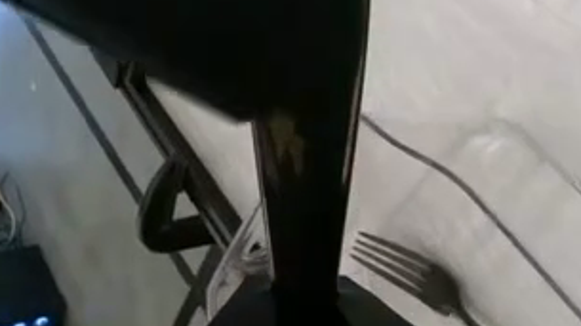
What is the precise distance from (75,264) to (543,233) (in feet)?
9.793

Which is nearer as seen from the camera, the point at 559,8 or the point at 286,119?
the point at 286,119

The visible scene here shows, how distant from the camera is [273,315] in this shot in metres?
0.087

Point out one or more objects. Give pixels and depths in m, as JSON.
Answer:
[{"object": "dark utensil", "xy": [300, 134], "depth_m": 0.079}]

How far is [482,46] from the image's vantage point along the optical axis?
33.4 centimetres

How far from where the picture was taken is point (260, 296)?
94 mm

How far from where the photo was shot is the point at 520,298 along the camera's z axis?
33.4 cm

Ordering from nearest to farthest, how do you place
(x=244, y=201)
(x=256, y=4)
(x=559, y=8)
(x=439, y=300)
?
(x=256, y=4), (x=559, y=8), (x=439, y=300), (x=244, y=201)

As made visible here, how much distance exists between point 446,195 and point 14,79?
3.499m

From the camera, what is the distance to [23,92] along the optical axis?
331.0cm

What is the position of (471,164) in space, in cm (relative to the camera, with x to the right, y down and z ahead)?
(9.9, 0.2, 34.8)

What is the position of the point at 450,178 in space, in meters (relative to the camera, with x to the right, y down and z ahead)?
(0.090, 0.009, 0.360)

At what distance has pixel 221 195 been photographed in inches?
20.39

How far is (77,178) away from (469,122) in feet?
8.915

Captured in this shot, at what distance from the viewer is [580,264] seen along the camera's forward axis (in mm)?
307

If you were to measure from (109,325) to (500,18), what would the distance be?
2.716 meters

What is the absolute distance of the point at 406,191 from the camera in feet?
1.270

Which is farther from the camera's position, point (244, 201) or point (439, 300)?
point (244, 201)
